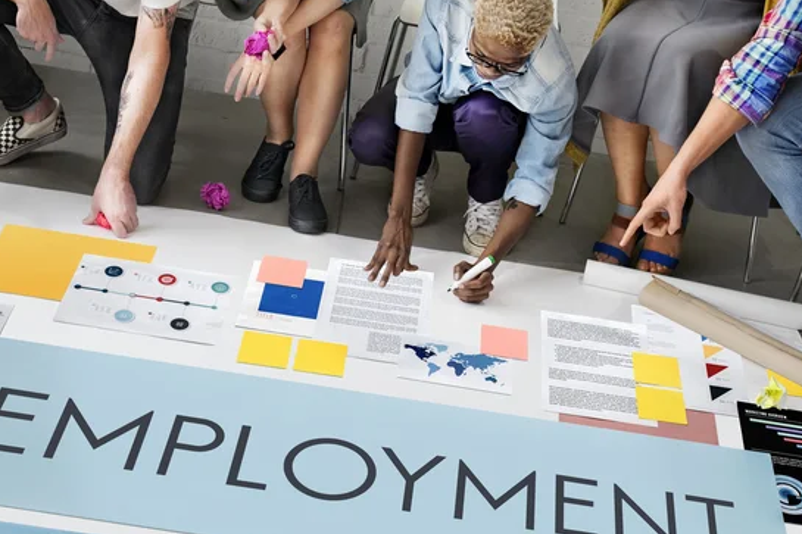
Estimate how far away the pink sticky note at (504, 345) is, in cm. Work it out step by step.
Edges: (480, 339), (528, 346)
Real size ≈ 11.1 cm
Apparent size = √((528 - 480)² + (346 - 339)²) = 49 px
Focal length ≈ 1090 px
Depth = focal length · real size / apparent size = 1090 · 11.1 / 49 = 246.9 cm
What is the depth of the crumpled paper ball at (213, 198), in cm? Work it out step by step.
Edges: (200, 196), (230, 196)
Real size ≈ 8.0 cm
Apparent size = 230 - 200 = 30 px
Depth = focal length · real size / apparent size = 1090 · 8.0 / 30 = 290.7 cm
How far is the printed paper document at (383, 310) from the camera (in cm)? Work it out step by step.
Edges: (323, 304), (427, 320)
Real size ≈ 24.3 cm
Apparent size = √((427 - 323)² + (320 - 304)²) = 105 px
Depth = focal length · real size / apparent size = 1090 · 24.3 / 105 = 252.3 cm
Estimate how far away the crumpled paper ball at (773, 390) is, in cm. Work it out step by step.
Edges: (778, 380), (760, 408)
Real size ≈ 7.5 cm
Apparent size = √((778 - 760)² + (408 - 380)²) = 33 px
Depth = focal length · real size / apparent size = 1090 · 7.5 / 33 = 247.7 cm
